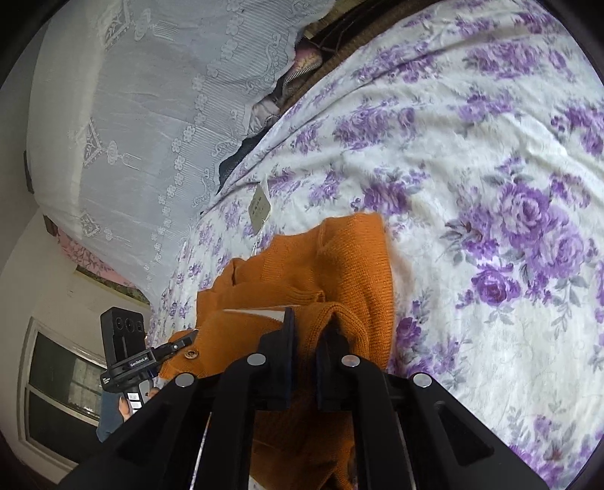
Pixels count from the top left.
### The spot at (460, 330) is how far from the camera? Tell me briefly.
Maybe 74 millimetres.

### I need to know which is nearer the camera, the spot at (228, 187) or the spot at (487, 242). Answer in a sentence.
The spot at (487, 242) is nearer the lens.

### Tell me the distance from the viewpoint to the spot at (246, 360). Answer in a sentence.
The camera is 77 millimetres from the spot at (246, 360).

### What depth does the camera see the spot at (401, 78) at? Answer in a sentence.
It's roughly 151 millimetres from the lens.

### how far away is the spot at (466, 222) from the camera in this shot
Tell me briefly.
About 89 millimetres from the camera.

